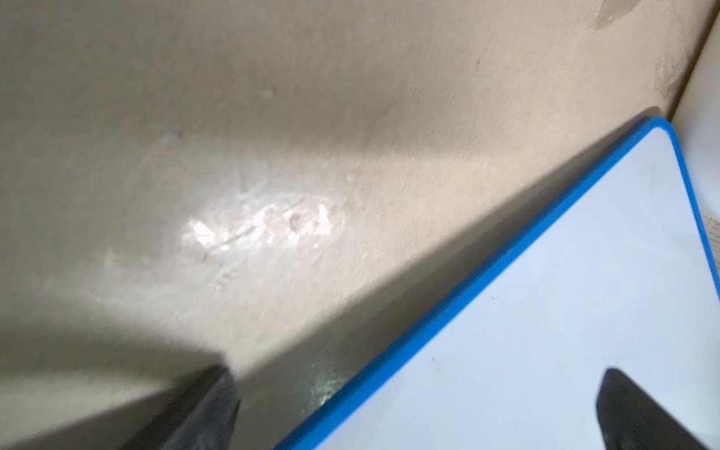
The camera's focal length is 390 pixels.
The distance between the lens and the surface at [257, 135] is 7.7 cm.
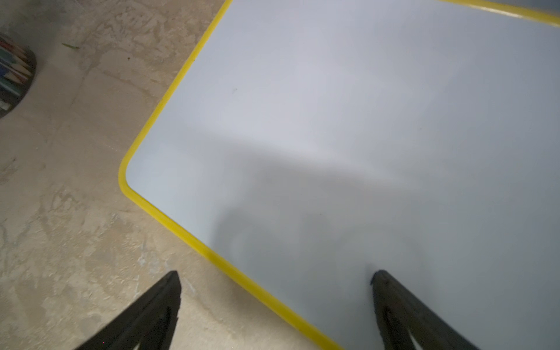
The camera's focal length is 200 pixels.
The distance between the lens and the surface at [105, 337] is 6.0 cm.
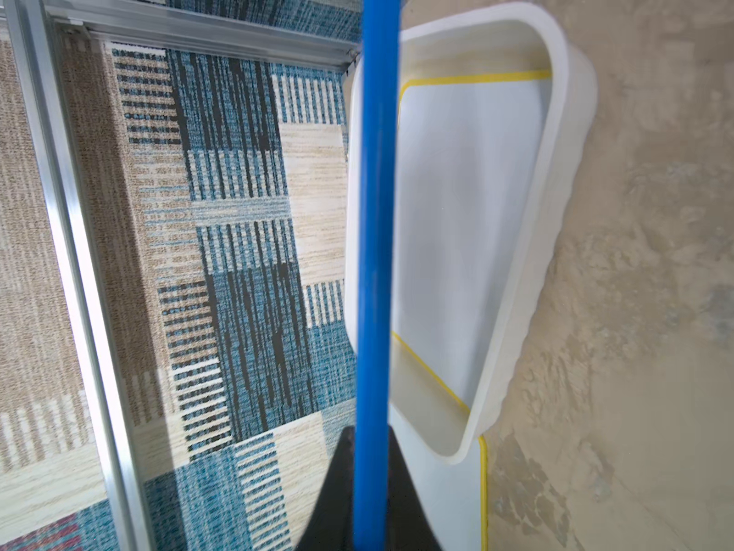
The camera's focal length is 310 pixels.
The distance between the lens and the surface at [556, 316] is 26.2 cm.
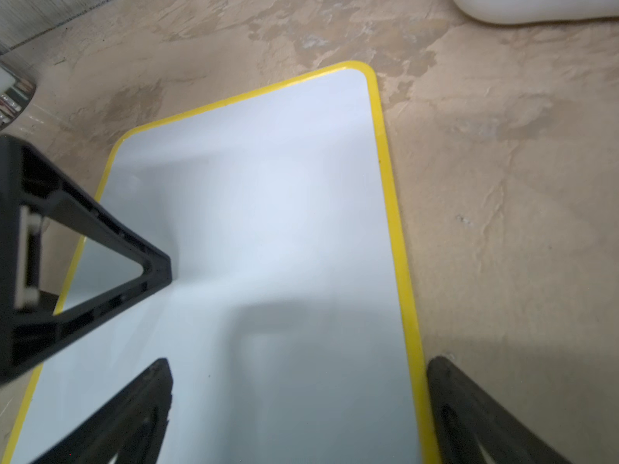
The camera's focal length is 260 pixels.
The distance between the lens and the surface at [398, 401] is 10.3 cm.
